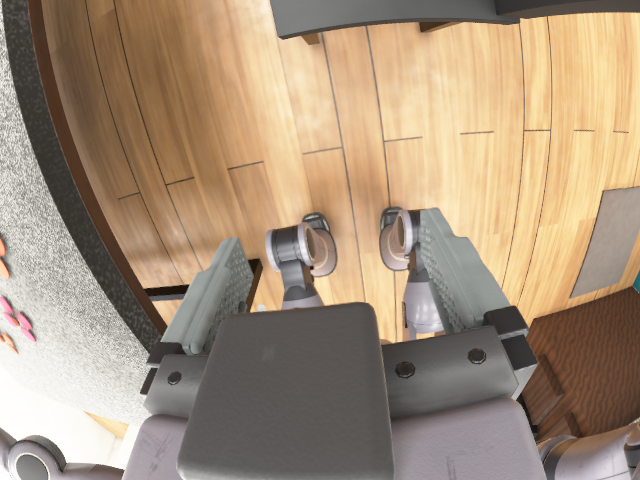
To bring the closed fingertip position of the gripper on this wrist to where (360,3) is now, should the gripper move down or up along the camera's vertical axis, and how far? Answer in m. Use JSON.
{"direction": "up", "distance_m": 0.382}

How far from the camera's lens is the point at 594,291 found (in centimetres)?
131.7

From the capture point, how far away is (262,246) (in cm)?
120.7

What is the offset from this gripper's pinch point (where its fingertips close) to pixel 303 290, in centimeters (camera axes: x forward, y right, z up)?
(54.5, -4.5, -11.6)

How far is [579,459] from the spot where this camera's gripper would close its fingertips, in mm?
345

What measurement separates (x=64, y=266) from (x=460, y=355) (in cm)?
51.9

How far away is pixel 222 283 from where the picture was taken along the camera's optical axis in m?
0.12

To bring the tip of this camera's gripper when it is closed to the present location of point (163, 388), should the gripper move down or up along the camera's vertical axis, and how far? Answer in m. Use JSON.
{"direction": "down", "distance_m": 0.038}

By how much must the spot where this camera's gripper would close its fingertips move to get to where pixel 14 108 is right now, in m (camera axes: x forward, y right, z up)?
(0.058, -0.403, 0.174)

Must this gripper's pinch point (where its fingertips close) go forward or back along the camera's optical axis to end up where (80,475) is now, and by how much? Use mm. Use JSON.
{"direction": "forward", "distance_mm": 57}

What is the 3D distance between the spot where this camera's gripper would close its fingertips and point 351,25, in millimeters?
443

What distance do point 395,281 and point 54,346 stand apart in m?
1.26

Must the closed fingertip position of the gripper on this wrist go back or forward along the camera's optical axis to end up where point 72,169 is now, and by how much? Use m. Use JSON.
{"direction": "forward", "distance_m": 0.165}

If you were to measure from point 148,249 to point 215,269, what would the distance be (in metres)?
1.34

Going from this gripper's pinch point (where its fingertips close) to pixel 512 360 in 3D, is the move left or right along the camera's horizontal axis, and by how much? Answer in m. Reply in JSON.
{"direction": "right", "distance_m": 0.047}

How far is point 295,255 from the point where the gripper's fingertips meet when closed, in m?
0.55

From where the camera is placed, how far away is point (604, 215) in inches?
40.68

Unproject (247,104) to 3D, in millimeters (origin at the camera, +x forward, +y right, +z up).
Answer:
(909, -241, 450)

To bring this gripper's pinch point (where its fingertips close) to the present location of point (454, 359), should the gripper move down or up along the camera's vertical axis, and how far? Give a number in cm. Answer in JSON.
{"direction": "down", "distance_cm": 2.5}

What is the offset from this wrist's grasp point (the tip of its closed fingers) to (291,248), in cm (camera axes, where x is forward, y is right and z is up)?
(54.1, -7.2, -1.7)
